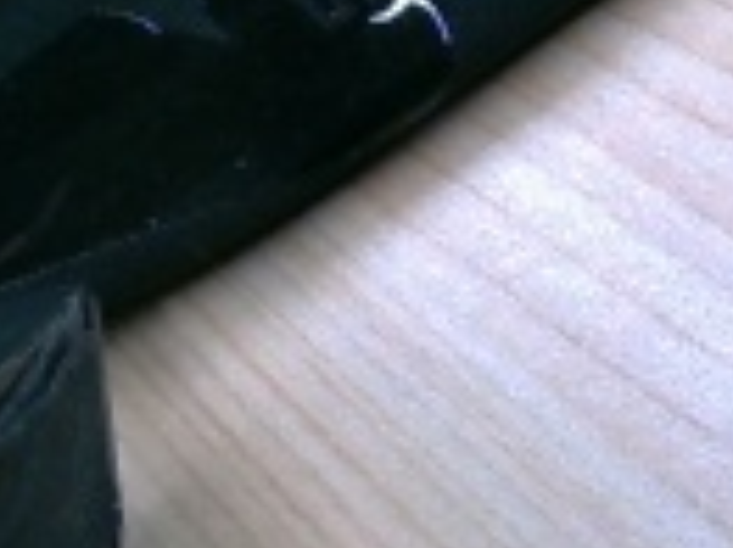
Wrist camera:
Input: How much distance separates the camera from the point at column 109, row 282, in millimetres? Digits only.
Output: 115
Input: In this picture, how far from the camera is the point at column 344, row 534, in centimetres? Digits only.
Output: 10.4
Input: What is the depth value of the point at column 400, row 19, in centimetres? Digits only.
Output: 12.0
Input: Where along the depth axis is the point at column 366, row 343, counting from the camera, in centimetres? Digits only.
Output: 11.2
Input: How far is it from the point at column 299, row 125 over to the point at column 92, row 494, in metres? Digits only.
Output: 0.043
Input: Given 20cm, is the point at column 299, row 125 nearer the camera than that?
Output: Yep.
